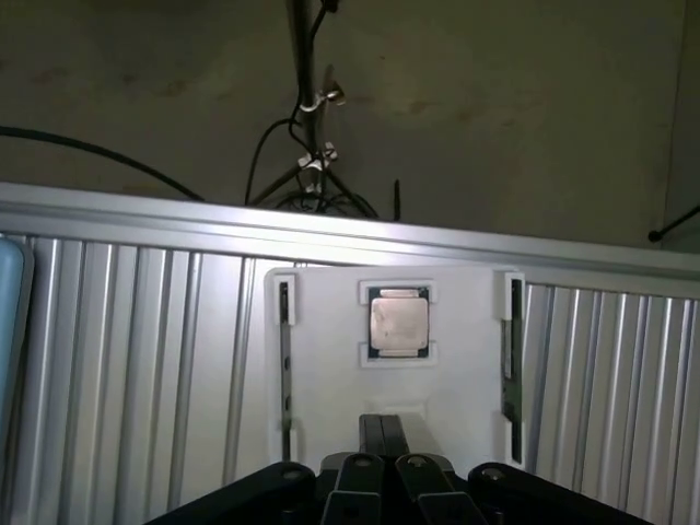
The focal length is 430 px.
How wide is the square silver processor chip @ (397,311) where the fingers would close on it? That'd be about 4.2 cm.
